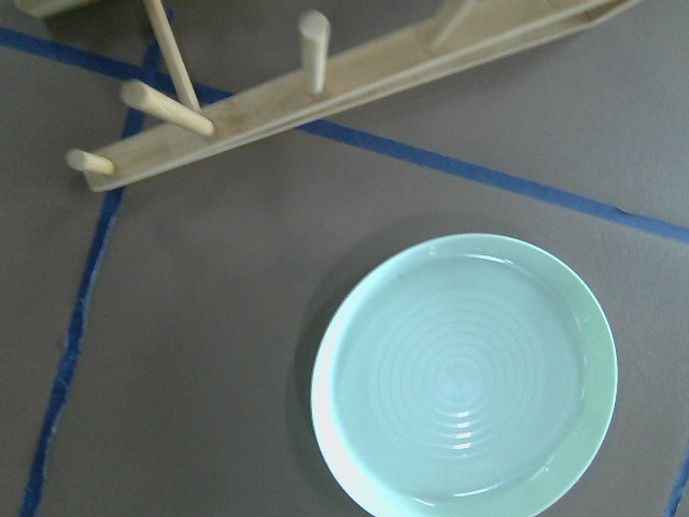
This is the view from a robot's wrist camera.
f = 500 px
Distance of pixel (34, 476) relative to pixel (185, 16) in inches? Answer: 11.0 inches
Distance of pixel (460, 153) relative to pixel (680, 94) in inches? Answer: 5.8 inches
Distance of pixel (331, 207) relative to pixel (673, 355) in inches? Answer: 9.5 inches
